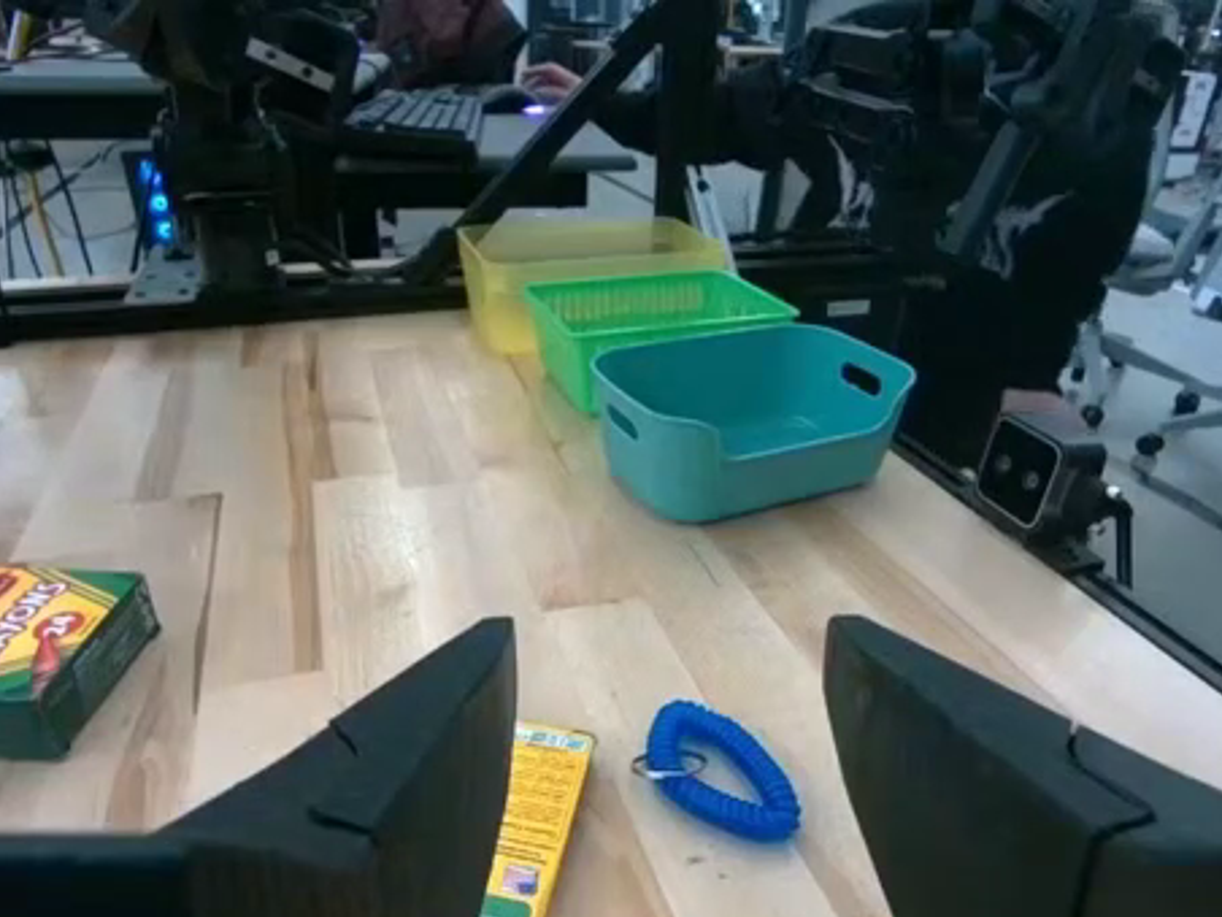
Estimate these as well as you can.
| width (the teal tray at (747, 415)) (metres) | 0.150 |
